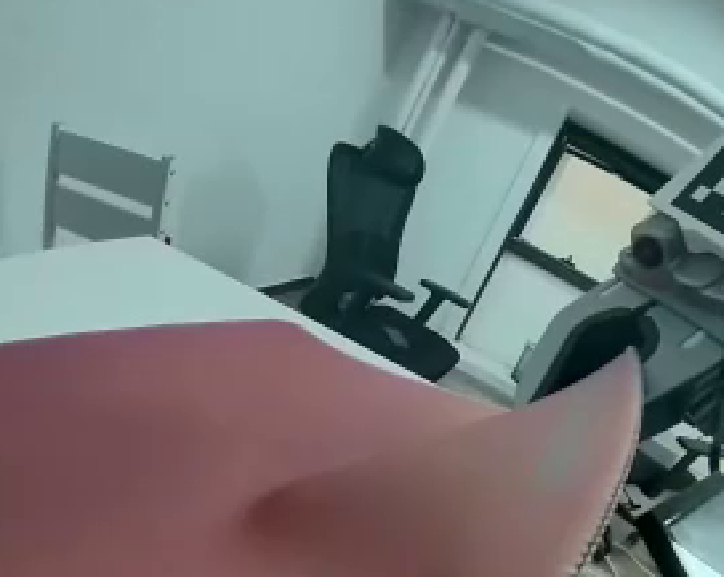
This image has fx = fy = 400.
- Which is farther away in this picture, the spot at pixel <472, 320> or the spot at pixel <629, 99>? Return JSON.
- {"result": "spot at pixel <472, 320>"}
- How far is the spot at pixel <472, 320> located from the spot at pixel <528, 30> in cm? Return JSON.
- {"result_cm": 175}
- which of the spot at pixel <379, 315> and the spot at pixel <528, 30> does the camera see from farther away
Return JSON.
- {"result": "spot at pixel <528, 30>"}
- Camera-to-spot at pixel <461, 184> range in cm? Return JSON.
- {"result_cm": 242}
